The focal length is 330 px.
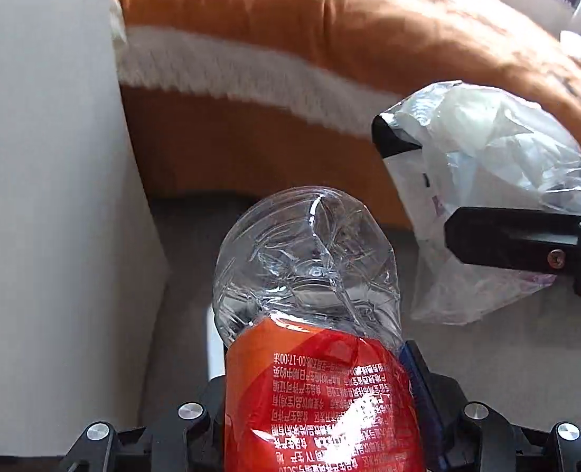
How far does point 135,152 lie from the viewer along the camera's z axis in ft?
1.697

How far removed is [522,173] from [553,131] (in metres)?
0.027

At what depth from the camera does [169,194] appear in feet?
2.041

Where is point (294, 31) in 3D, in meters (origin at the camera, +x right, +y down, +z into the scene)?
(-0.002, -0.257, 0.351)

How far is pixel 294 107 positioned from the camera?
0.430m

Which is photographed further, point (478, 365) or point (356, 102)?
point (478, 365)

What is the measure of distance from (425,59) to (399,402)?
428 mm

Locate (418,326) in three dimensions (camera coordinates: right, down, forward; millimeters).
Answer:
(283, 198, 661)

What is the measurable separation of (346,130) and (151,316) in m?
0.421

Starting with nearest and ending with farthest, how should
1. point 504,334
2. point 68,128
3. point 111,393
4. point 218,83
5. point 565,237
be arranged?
point 565,237 → point 68,128 → point 111,393 → point 218,83 → point 504,334

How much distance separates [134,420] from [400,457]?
19.87 inches

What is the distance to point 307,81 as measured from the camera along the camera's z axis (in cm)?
39.7

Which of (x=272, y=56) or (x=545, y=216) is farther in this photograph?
(x=272, y=56)

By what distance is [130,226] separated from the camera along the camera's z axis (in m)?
0.371

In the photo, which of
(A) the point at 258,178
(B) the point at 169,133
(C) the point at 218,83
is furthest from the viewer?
(A) the point at 258,178

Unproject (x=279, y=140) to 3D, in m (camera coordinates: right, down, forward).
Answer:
(-0.020, -0.147, 0.488)

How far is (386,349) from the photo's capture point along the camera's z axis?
8.7cm

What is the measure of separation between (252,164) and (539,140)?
494 millimetres

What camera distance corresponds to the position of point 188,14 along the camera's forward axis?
1.096 feet

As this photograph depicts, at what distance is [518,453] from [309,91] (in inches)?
17.15

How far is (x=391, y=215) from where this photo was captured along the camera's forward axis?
0.611m

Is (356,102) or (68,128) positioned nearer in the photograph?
(68,128)

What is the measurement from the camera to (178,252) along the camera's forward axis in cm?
68.3
